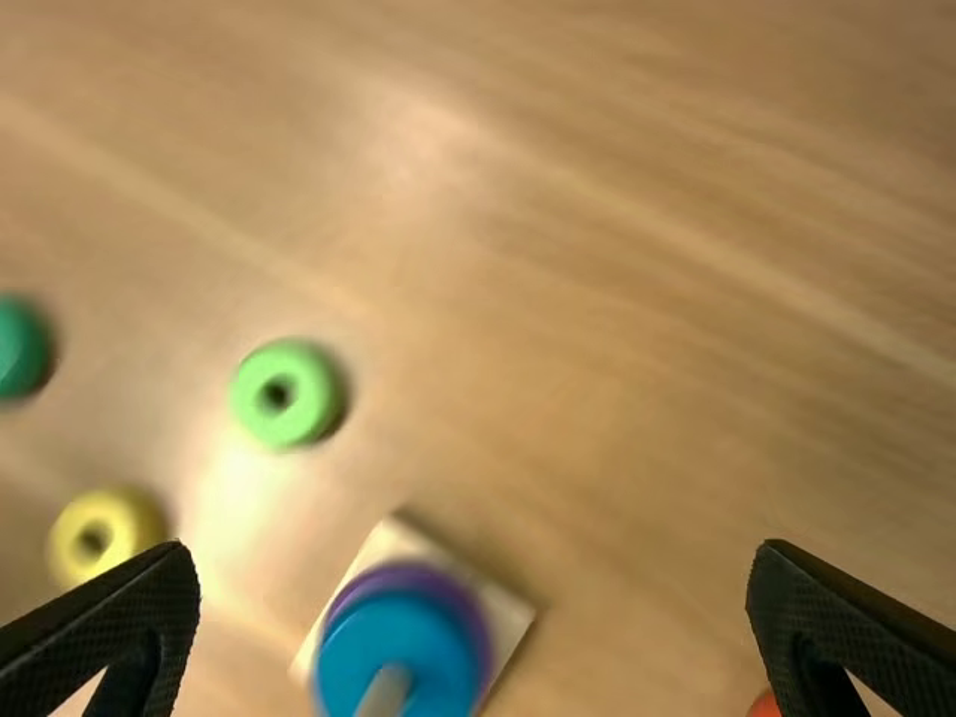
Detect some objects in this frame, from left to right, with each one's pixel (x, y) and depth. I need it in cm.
yellow ring: [96, 532], 28.7 cm
light green ring: [314, 408], 27.6 cm
blue ring: [410, 632], 22.6 cm
purple ring: [433, 584], 24.4 cm

